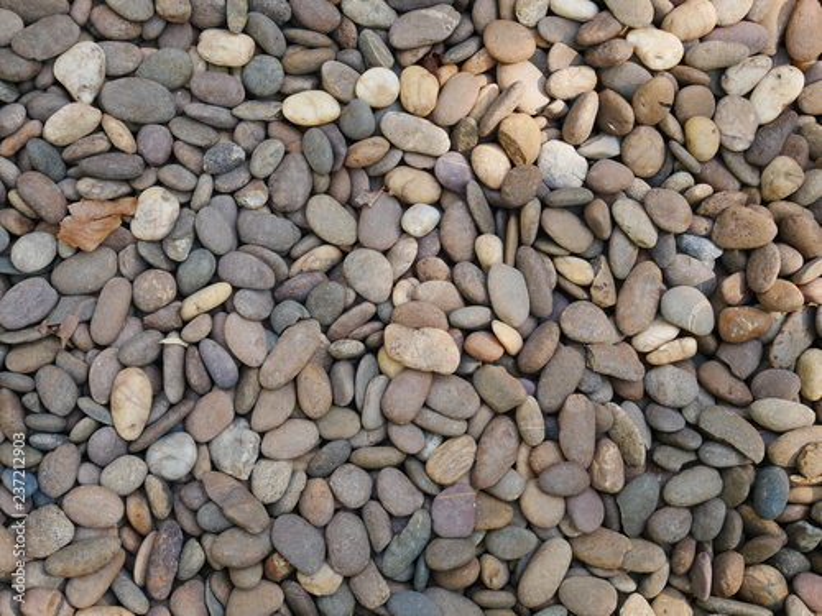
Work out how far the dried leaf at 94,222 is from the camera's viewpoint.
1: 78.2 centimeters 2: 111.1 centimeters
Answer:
1
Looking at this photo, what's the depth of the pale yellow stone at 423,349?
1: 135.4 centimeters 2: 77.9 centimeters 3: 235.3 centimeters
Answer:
2
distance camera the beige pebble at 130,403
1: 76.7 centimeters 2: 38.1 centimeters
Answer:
1
